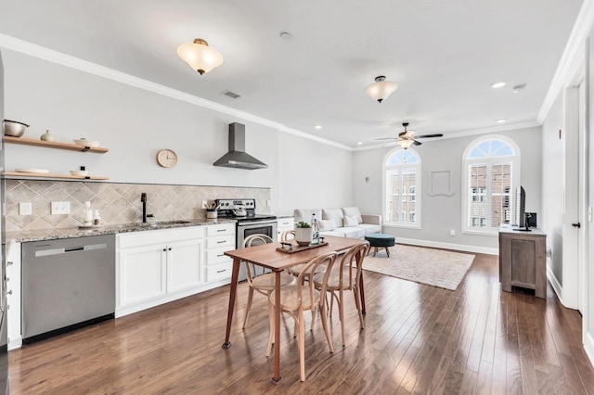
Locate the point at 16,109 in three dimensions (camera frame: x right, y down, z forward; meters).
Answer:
(-2.79, -0.87, 2.58)

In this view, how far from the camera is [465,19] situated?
7.22 feet

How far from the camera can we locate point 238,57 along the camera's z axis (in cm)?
281

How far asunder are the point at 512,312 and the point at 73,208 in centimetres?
506

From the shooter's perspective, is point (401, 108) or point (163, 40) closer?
point (163, 40)

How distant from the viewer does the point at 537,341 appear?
7.71ft

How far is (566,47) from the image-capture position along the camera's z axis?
2.59 m

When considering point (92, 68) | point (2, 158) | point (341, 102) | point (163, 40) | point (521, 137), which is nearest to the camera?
point (2, 158)

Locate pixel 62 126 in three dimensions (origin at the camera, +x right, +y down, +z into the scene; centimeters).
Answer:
(-256, -78, 284)

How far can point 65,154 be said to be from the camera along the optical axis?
9.37 feet

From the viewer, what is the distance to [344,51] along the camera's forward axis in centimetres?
270

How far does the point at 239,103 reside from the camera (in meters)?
4.16

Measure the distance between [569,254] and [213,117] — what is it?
511cm

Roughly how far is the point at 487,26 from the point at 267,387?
3437 millimetres

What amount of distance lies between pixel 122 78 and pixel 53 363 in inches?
119

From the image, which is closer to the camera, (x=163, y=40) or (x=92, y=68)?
(x=163, y=40)

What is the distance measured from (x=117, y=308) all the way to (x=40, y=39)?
2.79m

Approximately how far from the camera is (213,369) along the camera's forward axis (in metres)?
1.99

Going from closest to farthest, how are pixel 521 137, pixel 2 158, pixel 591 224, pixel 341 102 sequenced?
1. pixel 2 158
2. pixel 591 224
3. pixel 341 102
4. pixel 521 137

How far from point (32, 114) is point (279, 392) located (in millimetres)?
3508

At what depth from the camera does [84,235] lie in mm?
2516

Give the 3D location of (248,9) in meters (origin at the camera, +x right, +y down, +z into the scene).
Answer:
(-0.39, -1.51, 2.09)

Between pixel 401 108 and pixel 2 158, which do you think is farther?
pixel 401 108
